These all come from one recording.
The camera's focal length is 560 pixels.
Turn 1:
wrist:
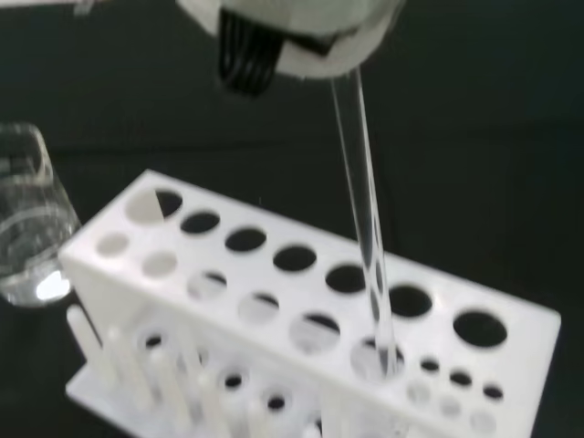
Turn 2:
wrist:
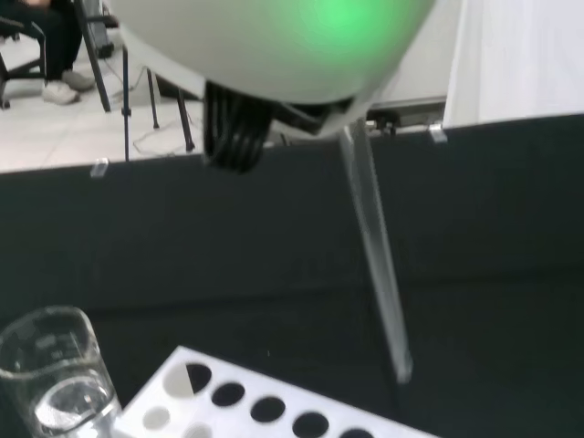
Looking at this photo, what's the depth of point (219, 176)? 77.7 centimetres
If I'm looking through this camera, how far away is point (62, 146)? 277.6 centimetres
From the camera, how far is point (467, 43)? 138.8 centimetres
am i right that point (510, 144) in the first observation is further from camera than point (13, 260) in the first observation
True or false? True
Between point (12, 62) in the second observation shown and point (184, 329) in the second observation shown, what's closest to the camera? Point (184, 329) in the second observation shown
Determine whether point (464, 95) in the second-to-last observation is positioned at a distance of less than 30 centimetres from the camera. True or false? False
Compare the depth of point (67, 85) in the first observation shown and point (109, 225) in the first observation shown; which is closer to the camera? Point (109, 225) in the first observation shown
